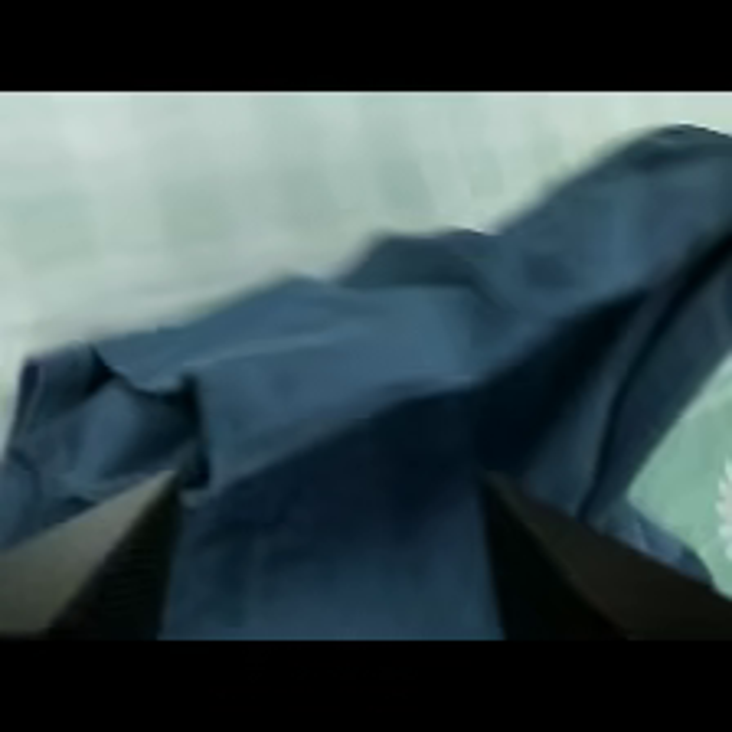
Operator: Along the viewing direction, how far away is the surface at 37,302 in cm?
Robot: about 38.1 centimetres
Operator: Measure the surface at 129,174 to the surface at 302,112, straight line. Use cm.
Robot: about 12.6 centimetres
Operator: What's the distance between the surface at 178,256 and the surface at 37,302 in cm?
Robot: about 8.0 centimetres
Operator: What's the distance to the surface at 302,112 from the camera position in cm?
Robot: about 48.5 centimetres
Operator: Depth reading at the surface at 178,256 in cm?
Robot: about 42.7 centimetres
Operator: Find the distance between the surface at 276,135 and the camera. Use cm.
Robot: about 47.2 centimetres
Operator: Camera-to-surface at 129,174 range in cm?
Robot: about 41.6 centimetres
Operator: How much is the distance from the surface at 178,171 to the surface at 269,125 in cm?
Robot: about 7.1 centimetres
